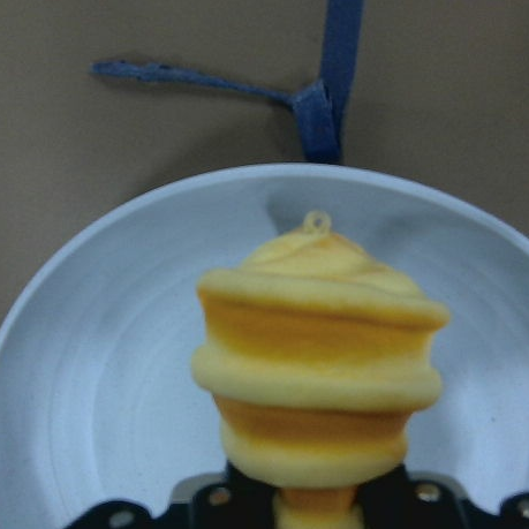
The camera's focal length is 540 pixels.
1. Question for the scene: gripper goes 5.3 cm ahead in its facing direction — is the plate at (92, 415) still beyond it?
No.
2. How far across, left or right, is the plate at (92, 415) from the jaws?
Probably 72 mm left.
